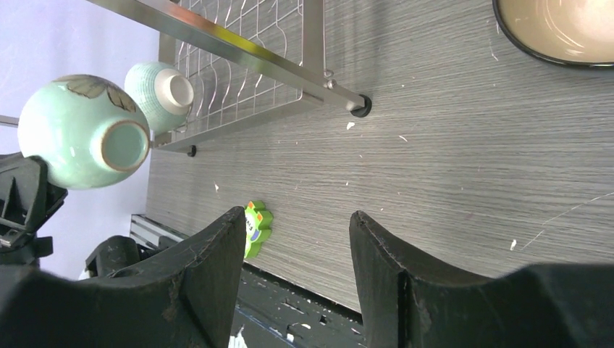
- Along the approach direction, how far must the gripper still advance to reach the green owl sticker in centimeters?
- 14.1 cm
- Determine whether the green owl sticker is positioned to the right of the gripper in the frame.
- no
